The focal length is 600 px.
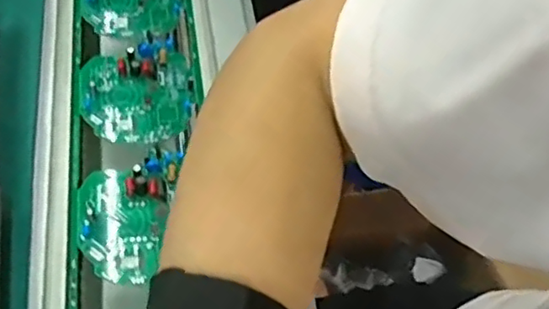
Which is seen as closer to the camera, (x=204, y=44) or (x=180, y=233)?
(x=180, y=233)

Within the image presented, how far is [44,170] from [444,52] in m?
0.269

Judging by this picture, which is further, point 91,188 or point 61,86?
point 61,86

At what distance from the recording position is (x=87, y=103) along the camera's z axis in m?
0.423

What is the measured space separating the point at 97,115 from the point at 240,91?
19.5 cm

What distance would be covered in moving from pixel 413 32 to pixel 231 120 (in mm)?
80

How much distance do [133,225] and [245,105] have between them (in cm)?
15.5

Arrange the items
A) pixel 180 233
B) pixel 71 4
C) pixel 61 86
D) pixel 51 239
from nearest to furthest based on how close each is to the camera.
1. pixel 180 233
2. pixel 51 239
3. pixel 61 86
4. pixel 71 4

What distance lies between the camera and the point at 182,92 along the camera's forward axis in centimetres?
44.6

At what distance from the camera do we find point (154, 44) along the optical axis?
46.3cm

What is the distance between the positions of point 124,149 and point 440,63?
0.809 feet

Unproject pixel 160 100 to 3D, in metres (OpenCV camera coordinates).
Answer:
(-0.084, -0.040, 0.436)

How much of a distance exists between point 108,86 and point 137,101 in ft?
0.083

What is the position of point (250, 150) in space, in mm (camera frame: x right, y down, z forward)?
(-11, -2, 257)

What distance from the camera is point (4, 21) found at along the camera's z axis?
1.449 feet

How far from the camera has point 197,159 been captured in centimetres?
25.7

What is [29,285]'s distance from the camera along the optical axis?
1.107ft

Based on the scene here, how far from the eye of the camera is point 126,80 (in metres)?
0.440

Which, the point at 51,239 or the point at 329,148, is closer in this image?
the point at 329,148

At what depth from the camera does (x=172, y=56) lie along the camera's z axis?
1.517 feet

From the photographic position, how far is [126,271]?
1.176 ft

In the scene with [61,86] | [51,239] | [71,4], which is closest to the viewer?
[51,239]

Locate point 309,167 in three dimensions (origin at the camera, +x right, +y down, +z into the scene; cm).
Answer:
(1.4, 0.6, 26.3)
